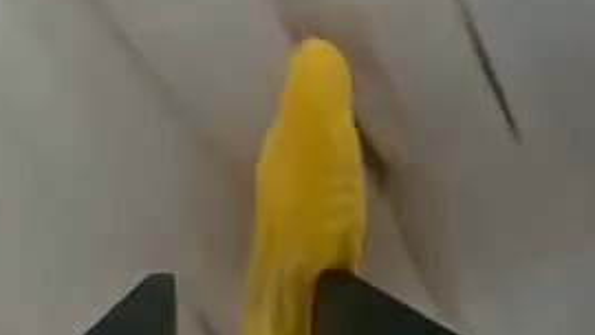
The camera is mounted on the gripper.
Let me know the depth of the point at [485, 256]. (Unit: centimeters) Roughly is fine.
12
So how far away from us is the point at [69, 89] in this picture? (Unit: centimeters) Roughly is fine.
11
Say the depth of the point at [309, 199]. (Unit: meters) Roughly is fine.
0.11
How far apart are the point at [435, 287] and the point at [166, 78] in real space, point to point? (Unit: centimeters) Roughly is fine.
6
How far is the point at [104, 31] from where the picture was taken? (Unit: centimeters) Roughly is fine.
11
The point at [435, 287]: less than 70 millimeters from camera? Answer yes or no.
No.
